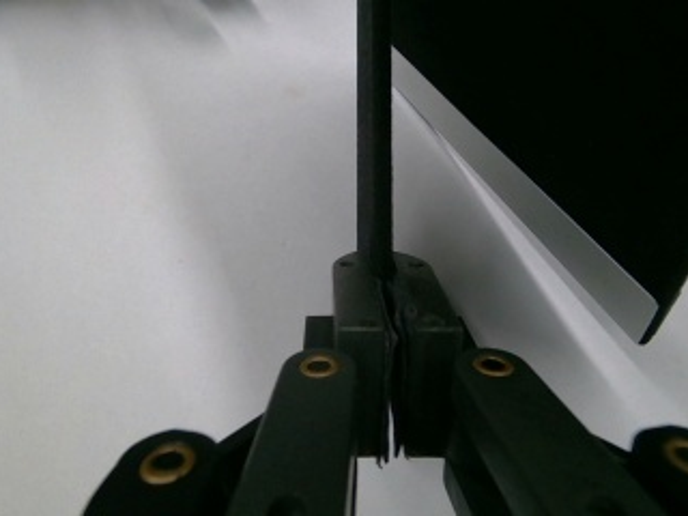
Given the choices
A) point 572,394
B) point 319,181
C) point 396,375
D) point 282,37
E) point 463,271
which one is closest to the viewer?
point 396,375

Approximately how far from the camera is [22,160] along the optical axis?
8.62 inches

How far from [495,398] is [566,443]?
11 mm

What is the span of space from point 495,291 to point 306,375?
0.393 ft

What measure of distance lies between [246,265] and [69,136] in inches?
4.71

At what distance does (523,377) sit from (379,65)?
0.06 metres

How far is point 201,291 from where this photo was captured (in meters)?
0.18

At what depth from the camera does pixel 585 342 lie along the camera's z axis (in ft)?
0.53

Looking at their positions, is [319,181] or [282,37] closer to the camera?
[319,181]

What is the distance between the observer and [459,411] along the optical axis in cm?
7.0

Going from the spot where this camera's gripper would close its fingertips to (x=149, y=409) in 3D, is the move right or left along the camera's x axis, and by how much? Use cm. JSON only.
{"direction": "left", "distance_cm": 7.5}

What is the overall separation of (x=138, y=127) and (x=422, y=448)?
205mm

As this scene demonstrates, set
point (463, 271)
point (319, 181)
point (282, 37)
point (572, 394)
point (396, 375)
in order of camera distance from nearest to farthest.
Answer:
1. point (396, 375)
2. point (572, 394)
3. point (463, 271)
4. point (319, 181)
5. point (282, 37)

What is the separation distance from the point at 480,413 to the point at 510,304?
4.52 inches

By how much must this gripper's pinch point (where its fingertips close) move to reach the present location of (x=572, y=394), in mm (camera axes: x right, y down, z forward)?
(67, 38, 41)

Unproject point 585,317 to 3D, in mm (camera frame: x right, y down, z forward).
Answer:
(85, 21, 164)

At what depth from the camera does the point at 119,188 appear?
8.16 inches

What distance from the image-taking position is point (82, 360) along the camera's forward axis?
0.17 metres

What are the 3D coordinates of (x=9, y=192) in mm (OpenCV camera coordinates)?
(-153, -30, 211)

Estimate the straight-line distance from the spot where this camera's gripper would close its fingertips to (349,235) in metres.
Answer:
0.08

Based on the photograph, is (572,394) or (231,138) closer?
(572,394)

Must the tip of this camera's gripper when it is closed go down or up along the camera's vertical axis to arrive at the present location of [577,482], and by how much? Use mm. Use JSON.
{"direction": "down", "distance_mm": 18}

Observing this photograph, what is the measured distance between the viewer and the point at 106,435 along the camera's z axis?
0.16 m

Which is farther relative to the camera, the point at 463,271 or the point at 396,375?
the point at 463,271

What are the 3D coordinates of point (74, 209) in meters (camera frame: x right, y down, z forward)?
(-0.119, -0.021, 0.204)

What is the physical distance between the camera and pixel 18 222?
7.99 inches

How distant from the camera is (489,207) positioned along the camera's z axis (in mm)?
188
